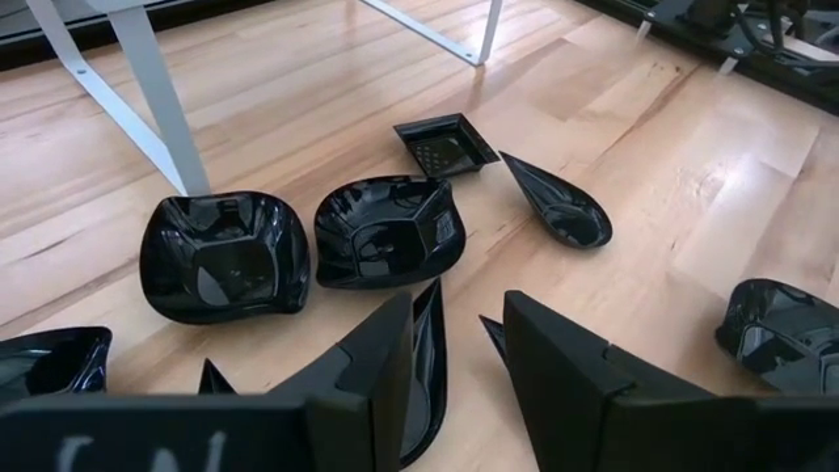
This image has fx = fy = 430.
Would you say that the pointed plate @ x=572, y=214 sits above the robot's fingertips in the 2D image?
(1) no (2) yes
(2) yes
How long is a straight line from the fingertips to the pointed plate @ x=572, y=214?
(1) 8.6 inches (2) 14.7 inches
(1) 8.6 inches
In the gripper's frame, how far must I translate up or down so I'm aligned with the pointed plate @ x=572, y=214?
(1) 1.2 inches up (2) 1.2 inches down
(2) 1.2 inches down
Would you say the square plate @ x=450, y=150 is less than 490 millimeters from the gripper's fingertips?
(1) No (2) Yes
(2) Yes
